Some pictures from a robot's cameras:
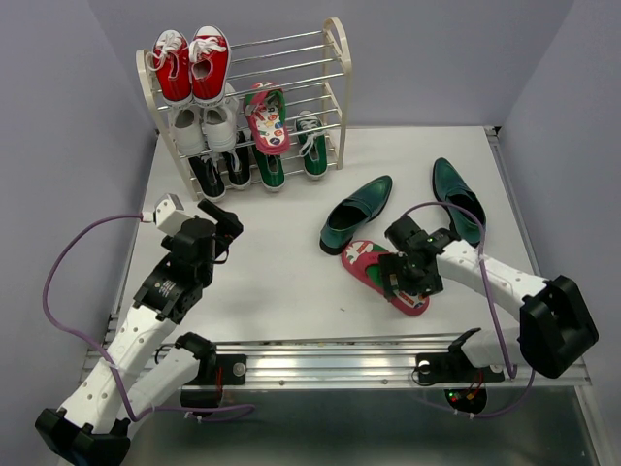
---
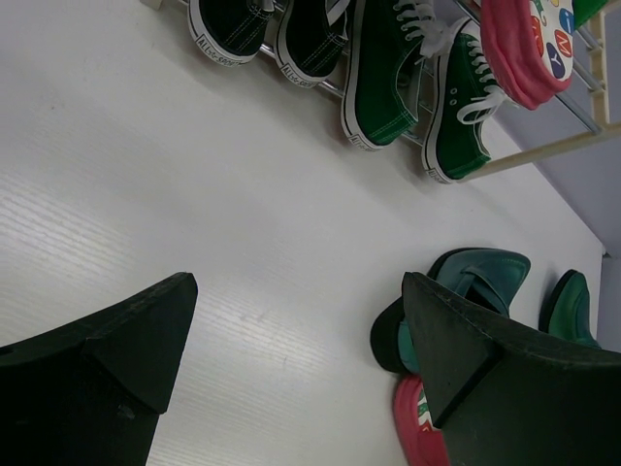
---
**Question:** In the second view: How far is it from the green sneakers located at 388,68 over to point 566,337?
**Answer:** Roughly 529 mm.

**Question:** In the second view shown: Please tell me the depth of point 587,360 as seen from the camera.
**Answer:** Roughly 61 mm.

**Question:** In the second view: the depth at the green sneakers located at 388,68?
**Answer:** Roughly 394 mm.

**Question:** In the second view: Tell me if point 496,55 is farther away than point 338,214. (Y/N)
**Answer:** N.

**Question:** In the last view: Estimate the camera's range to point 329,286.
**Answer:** Roughly 416 mm.

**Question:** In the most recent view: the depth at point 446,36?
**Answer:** Roughly 375 mm.

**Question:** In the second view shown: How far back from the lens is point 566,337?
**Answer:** Roughly 617 mm.

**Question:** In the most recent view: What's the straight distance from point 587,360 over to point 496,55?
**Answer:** Roughly 281 mm.

